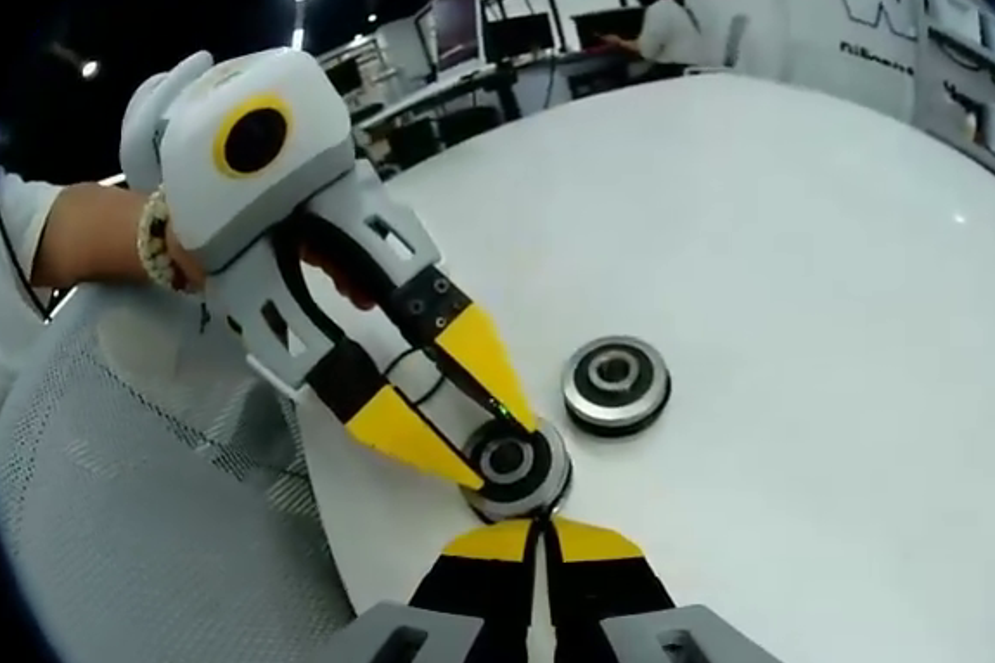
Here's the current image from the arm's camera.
What distance is the small round silver metal wheel @ [616, 386] from the camera at?
13.2 centimetres.
With the gripper opened to 2.7 centimetres, will the small round silver metal wheel @ [616, 386] fit between the fingers?
No.
